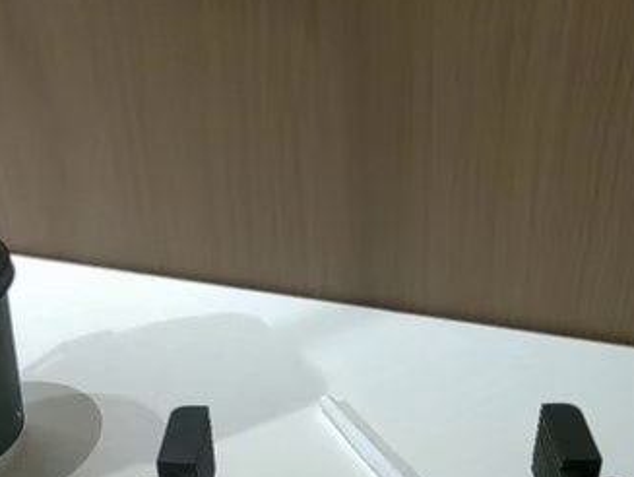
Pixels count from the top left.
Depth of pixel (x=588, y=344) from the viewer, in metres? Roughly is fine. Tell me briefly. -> The distance from the camera to pixel (x=588, y=344) is 0.42 m.
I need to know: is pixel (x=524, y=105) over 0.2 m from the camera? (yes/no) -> yes
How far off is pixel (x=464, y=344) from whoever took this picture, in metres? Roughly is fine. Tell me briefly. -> Pixel (x=464, y=344) has a depth from the camera of 0.42 m.
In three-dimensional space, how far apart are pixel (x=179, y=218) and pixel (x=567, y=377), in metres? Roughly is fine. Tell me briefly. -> The direct distance between pixel (x=179, y=218) and pixel (x=567, y=377) works out to 0.25 m.
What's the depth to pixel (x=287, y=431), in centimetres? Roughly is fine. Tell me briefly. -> Measured from the camera, pixel (x=287, y=431) is 36 cm away.
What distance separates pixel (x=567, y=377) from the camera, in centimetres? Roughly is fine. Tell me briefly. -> The estimated depth of pixel (x=567, y=377) from the camera is 39 cm.
